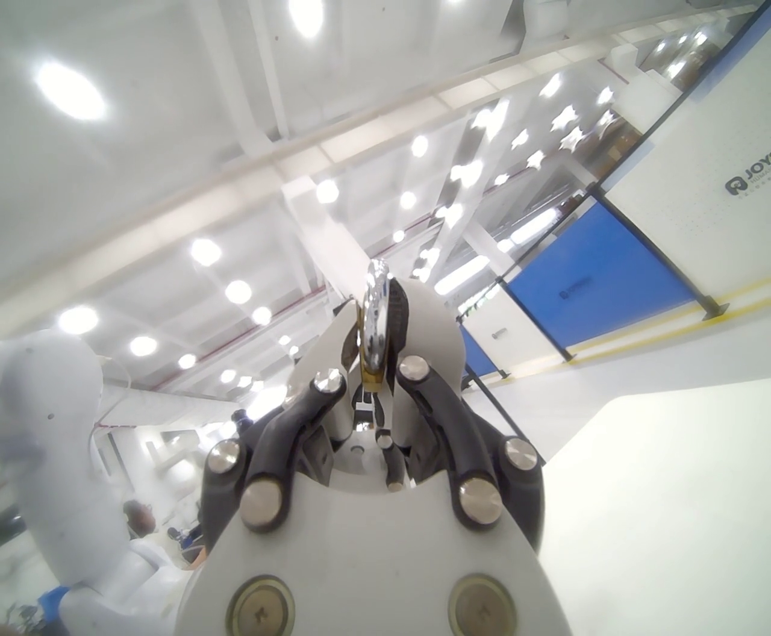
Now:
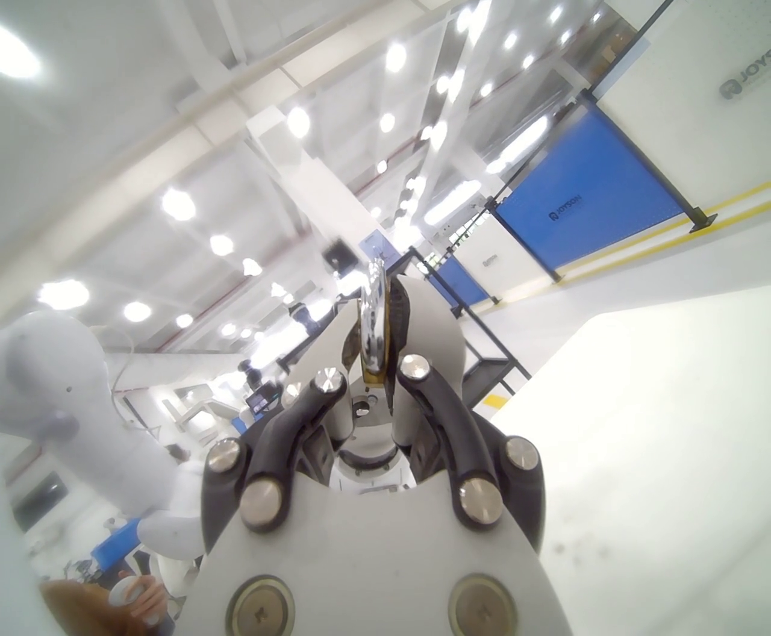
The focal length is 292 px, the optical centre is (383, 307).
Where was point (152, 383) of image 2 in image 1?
[140, 423]
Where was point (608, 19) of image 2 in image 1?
[614, 123]
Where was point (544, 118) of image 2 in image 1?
[552, 208]
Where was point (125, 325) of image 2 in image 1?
[127, 359]
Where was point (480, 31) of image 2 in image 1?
[498, 129]
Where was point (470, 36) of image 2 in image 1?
[488, 133]
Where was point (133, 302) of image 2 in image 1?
[141, 336]
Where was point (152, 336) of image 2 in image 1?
[150, 373]
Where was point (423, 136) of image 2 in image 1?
[437, 214]
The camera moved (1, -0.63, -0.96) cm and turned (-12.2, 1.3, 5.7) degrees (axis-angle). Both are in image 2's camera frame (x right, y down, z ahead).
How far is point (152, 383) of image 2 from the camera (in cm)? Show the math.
In image 1: (140, 423)
Lens distortion: too large to triangulate
Depth ≈ 551.1 cm
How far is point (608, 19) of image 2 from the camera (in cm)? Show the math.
In image 1: (614, 123)
Lens distortion: too large to triangulate
Depth ≈ 454.9 cm
